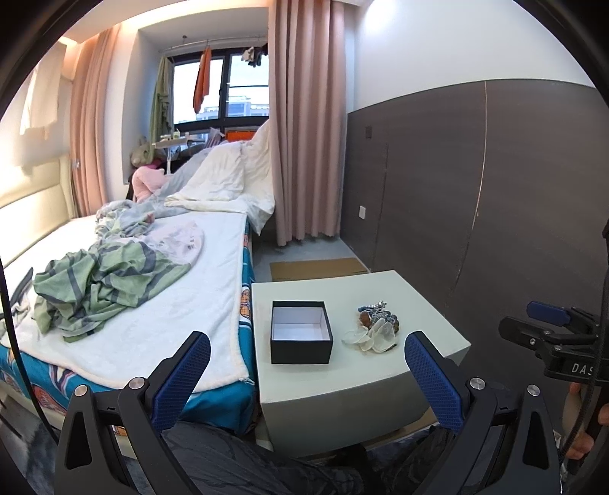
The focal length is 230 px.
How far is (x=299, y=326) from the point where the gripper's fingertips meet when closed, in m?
0.366

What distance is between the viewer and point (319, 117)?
5.328ft

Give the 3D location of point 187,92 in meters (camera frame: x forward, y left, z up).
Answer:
(2.025, 1.459, 2.109)

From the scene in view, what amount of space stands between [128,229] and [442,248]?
57.31 inches

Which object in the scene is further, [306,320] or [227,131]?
[227,131]

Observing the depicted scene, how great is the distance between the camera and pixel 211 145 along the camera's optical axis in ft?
7.414

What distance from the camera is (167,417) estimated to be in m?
0.062

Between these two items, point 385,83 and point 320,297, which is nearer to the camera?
point 320,297

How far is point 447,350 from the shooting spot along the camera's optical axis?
39.9cm

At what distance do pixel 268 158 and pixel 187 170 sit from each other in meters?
0.715

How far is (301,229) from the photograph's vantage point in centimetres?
200.1

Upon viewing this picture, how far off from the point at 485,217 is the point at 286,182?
1.431 m

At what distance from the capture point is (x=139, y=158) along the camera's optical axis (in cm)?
166.9

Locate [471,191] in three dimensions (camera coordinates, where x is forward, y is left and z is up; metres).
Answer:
(0.720, -0.646, 0.286)

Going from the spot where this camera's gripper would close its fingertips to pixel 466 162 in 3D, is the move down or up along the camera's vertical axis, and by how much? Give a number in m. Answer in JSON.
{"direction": "up", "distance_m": 0.443}

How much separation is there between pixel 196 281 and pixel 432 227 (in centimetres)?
100.8

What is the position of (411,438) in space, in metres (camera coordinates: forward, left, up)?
(0.568, -0.353, -0.583)

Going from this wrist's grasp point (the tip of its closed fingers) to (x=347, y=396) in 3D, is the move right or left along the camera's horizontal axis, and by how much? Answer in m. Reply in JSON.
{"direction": "right", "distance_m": 0.070}

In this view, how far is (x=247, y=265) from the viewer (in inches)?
29.75

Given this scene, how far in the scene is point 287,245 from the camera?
205.3 cm

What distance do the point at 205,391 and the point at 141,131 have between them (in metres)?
2.652

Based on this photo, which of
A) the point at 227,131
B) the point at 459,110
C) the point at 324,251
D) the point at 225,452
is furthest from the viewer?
the point at 227,131

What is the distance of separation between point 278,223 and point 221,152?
2.765ft

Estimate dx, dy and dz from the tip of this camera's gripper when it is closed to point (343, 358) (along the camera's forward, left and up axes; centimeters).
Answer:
(27.5, -6.9, -13.8)

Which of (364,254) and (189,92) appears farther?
(189,92)

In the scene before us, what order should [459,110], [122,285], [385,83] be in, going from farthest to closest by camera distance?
[385,83] → [459,110] → [122,285]

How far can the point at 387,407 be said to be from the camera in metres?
0.412
